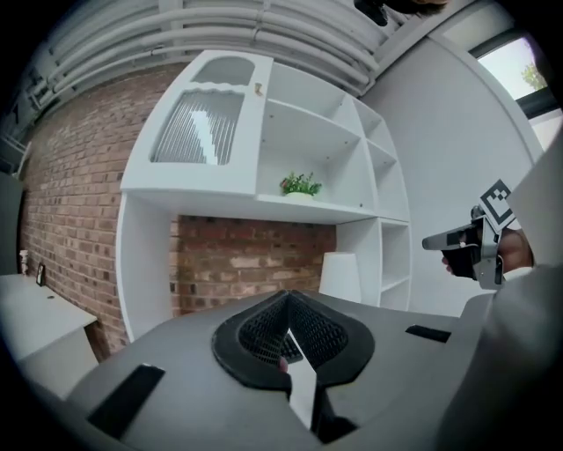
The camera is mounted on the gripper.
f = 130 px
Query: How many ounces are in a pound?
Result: There are 16 ounces in a pound.
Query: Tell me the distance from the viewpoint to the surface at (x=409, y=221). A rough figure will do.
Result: 48 centimetres
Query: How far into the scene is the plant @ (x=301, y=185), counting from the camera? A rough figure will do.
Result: 48 centimetres
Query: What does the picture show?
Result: A wide-angle view over a dark gripper faces a white shelf unit with a small plant, set against a brick wall, with a hand holding another device at the right.
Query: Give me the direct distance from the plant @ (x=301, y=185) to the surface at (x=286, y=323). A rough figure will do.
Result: 45 centimetres
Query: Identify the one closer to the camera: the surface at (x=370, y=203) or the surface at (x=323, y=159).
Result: The surface at (x=370, y=203)
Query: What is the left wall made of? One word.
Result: Brick
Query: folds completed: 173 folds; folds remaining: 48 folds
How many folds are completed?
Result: 173 folds have been completed.
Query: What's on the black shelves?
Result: The shelves are white rather than black, and a small green plant sits on one of them.
